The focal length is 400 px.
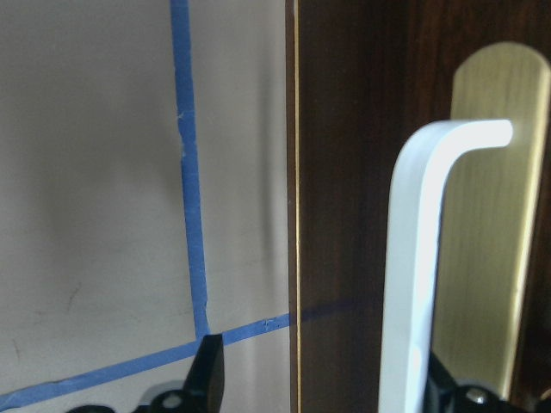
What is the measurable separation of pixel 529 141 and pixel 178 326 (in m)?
0.214

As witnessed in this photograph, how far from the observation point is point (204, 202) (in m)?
0.243

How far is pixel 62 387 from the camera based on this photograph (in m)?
0.226

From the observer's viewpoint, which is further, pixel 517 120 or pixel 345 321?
pixel 345 321

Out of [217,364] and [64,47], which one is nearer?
[217,364]

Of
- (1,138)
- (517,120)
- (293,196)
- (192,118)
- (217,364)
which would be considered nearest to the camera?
(517,120)

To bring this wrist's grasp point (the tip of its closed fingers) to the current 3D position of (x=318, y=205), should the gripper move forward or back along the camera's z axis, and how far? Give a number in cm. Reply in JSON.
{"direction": "forward", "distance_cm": 7.2}

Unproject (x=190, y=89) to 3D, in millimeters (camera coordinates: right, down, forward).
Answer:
(-49, -67, 226)

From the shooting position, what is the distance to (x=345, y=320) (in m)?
0.222

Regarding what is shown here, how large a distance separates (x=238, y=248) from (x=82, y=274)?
92 millimetres

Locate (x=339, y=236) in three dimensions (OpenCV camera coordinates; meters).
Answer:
(0.034, 0.015, 0.217)

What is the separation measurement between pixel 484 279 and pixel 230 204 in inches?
6.25

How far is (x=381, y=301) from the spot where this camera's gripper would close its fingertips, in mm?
50

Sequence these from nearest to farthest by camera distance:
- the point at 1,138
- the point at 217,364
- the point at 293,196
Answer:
the point at 217,364
the point at 1,138
the point at 293,196

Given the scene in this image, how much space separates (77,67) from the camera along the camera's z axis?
0.652ft

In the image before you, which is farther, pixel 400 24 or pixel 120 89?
pixel 120 89

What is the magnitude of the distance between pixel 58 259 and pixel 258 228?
0.384 ft

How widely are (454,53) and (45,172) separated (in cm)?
19.3

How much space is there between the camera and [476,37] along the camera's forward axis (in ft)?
0.421

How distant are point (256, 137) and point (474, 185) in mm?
150

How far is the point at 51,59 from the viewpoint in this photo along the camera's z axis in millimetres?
193

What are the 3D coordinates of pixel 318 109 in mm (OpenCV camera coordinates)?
(22, -54, 219)

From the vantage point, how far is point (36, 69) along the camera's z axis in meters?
0.191

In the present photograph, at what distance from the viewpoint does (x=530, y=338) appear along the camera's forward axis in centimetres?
12.3

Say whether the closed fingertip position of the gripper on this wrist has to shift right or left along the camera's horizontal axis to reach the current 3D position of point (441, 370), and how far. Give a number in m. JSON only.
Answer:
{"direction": "right", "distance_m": 0.037}

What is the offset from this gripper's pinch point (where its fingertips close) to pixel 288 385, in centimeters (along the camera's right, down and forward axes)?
(-0.4, 7.7, 14.3)

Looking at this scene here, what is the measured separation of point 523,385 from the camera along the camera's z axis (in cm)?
12.6
